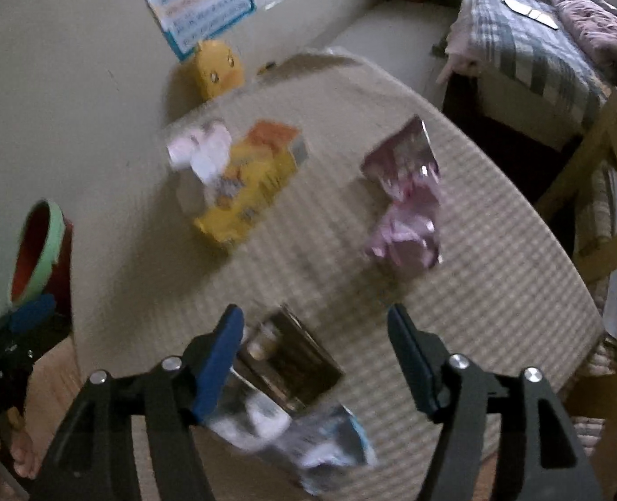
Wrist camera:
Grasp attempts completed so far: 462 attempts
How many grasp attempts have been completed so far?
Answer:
A total of 462 grasp attempts have been completed so far.
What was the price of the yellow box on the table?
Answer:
The price of the yellow box cannot be determined from the photo.
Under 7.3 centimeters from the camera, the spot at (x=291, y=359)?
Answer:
no
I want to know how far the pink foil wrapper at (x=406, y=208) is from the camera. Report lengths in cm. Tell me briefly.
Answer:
About 18.9 centimeters from the camera.
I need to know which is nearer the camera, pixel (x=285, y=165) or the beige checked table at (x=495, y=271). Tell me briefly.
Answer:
The beige checked table at (x=495, y=271).
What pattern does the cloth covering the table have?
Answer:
The cloth has a pattern of small checks.
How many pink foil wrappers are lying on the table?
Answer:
One wrapper
